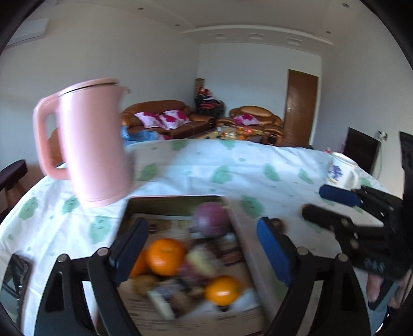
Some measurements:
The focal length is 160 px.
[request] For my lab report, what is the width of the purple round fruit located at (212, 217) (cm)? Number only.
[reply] 4.6
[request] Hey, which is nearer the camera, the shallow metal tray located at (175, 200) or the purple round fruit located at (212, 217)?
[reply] purple round fruit
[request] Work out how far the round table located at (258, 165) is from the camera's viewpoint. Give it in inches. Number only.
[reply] 16.4
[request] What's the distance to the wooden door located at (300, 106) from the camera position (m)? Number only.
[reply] 3.288
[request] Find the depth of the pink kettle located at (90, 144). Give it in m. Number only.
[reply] 0.212
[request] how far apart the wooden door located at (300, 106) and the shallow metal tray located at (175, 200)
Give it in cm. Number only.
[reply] 448.4
